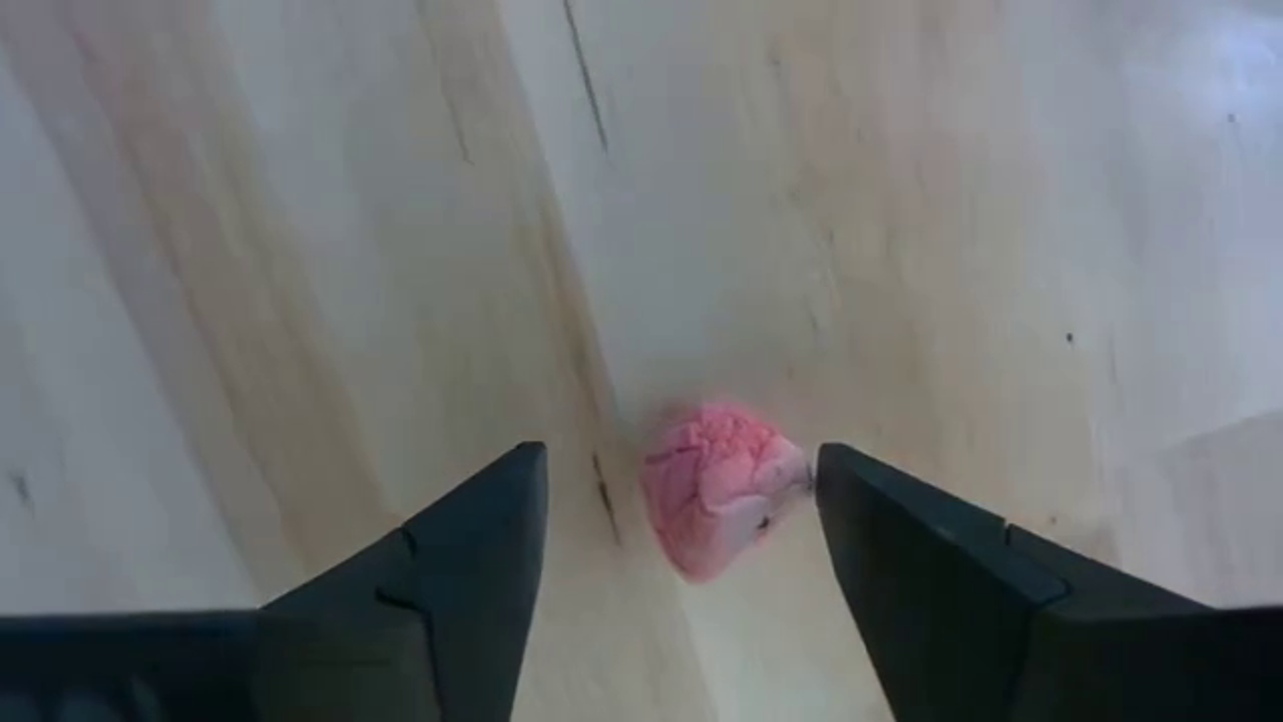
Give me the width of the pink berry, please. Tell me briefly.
It measures about 28 mm.
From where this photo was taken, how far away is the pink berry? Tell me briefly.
Maybe 108 mm.
